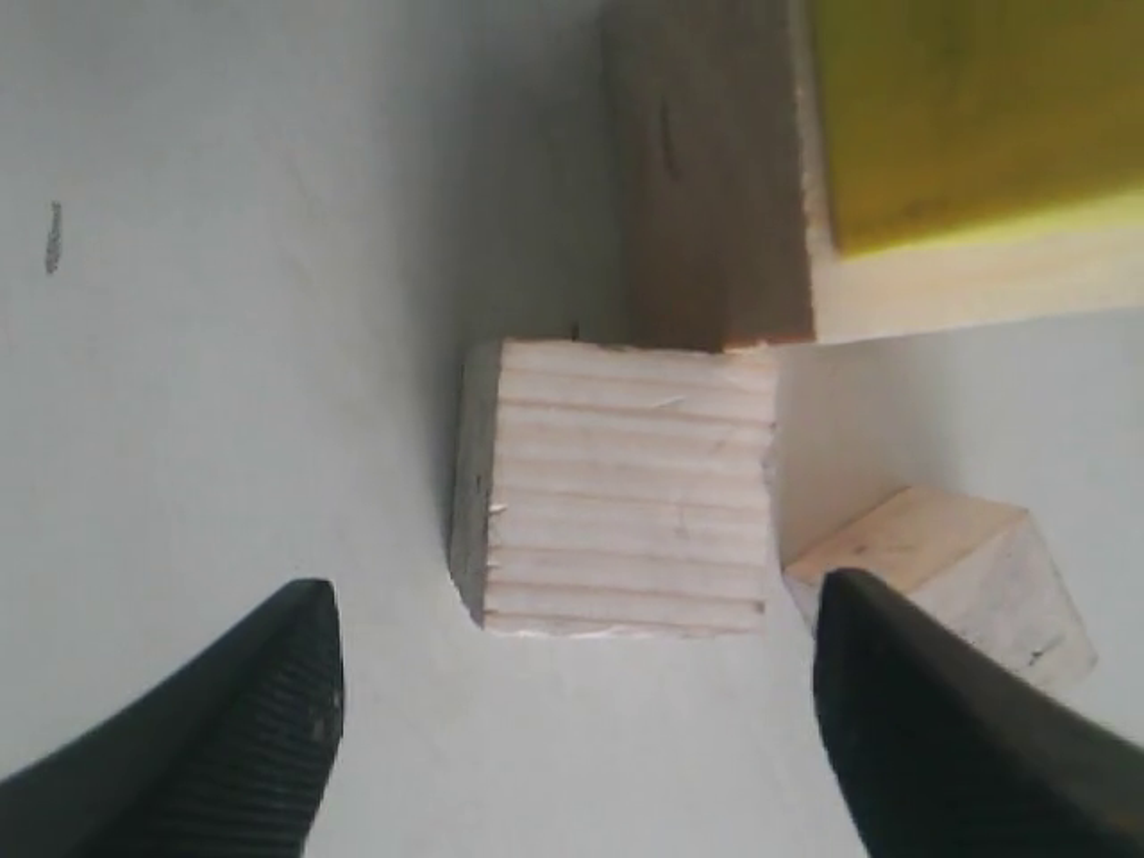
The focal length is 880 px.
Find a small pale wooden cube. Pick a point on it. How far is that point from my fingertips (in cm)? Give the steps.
Where the fingertips would meet: pixel (580, 640), depth ≈ 12.0 cm
Small pale wooden cube: pixel (614, 499), depth ≈ 14.9 cm
Ahead = object depth - fingertip depth = 14.9 - 12.0 = 2.9 cm
Right of the fingertips ≈ 0.6 cm
Down from the fingertips ≈ -1.6 cm
Distance = sqrt(ahead^2 + right^2 + down^2) = sqrt(2.9^2 + 0.6^2 + (-1.6)^2) = 3.4 cm
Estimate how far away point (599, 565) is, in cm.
14.8
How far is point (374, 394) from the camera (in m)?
0.189
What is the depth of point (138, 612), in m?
0.177
